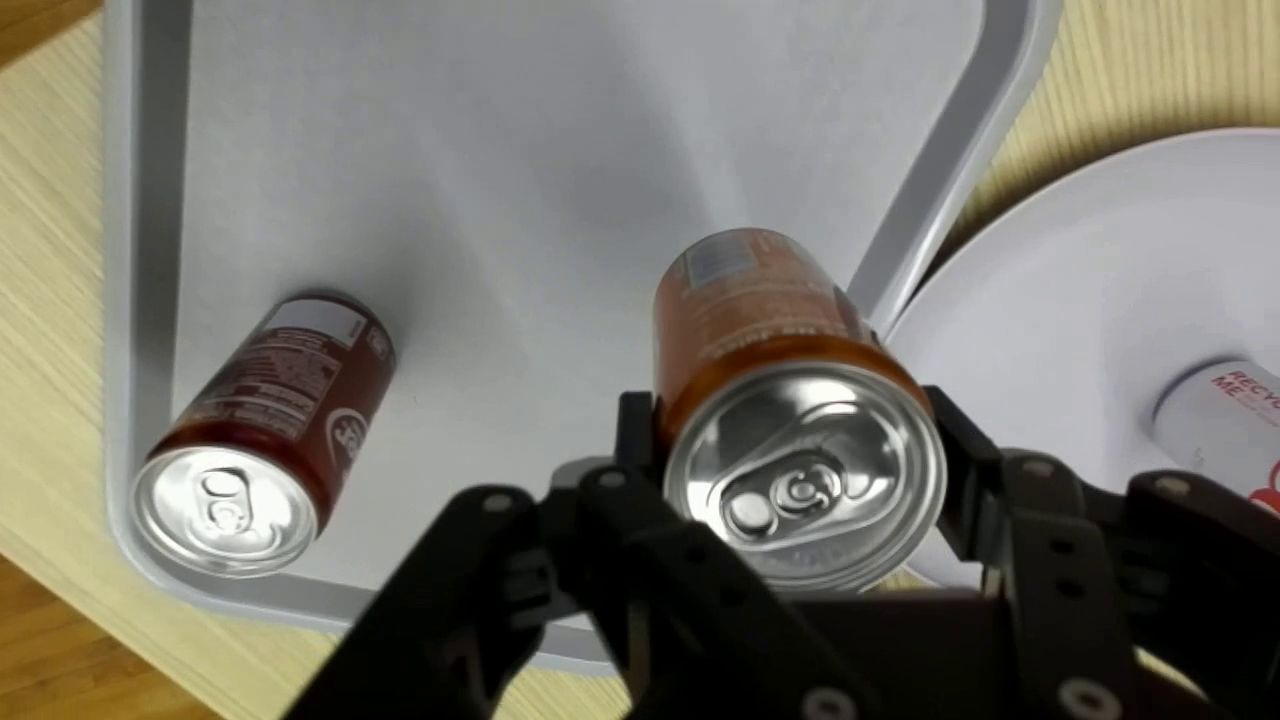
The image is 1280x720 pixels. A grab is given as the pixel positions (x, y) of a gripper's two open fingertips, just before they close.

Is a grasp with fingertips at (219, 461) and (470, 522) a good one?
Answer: No

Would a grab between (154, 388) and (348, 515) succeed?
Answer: Yes

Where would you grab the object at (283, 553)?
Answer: [[149, 399], [368, 501]]

